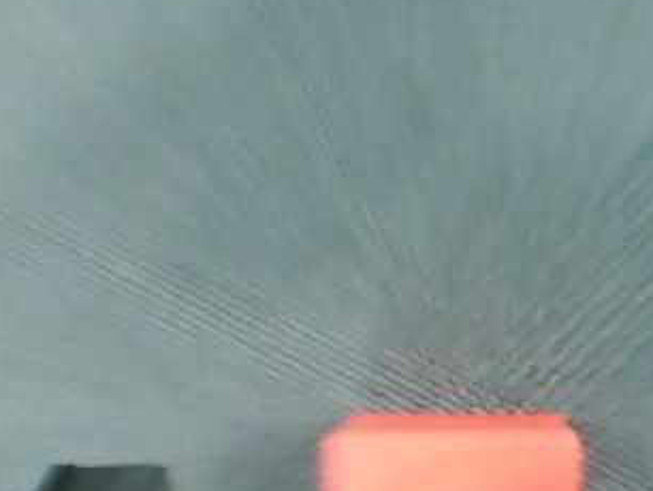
Q1. What's the distance from my viewpoint to point (622,159) in centimeters? Roughly is fine.
A1. ~20 cm

Q2. How far away from the viewer does point (592,366) sit in centimeters? Roughly is fine.
A2. ~20 cm

Q3. Work out how far point (137,223) is from point (622,159). (in centimeters) Roughly is fine.
A3. ~10 cm

